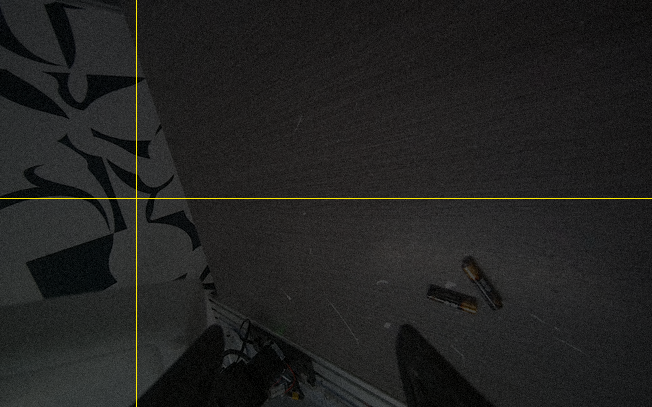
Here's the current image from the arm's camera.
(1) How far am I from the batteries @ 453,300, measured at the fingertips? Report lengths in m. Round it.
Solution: 0.20
